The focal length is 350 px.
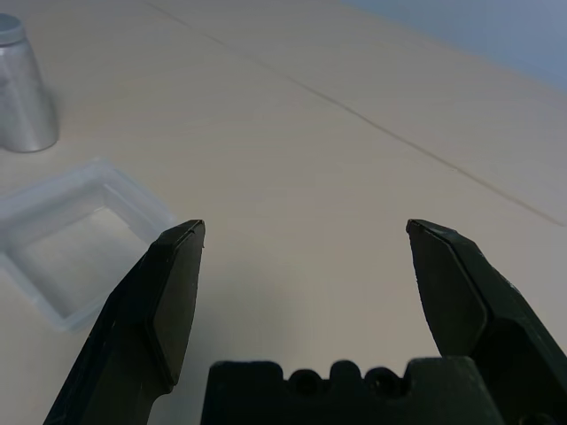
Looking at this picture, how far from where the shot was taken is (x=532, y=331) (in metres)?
0.071

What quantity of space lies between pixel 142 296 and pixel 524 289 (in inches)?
14.45

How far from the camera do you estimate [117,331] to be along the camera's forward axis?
0.074 m

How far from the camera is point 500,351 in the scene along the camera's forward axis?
0.254 ft

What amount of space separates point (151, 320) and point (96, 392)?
0.018m

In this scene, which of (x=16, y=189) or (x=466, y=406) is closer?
(x=466, y=406)

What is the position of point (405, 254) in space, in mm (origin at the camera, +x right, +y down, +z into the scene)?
(124, 40, 334)

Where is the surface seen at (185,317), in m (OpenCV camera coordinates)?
(-0.027, 0.031, 0.102)

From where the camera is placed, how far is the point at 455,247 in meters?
0.097

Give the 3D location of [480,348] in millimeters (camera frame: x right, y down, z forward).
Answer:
(48, 32, 81)

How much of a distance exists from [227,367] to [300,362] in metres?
0.196

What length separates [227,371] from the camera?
62 millimetres

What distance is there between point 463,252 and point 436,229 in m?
0.015

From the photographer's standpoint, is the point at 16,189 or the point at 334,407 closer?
the point at 334,407

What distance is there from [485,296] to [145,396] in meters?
0.083

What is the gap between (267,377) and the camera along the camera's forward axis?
61mm

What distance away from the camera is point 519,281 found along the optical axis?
33.4 cm

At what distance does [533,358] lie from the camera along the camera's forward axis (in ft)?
0.226

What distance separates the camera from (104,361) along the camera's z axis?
68mm

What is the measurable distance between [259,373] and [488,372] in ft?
0.185
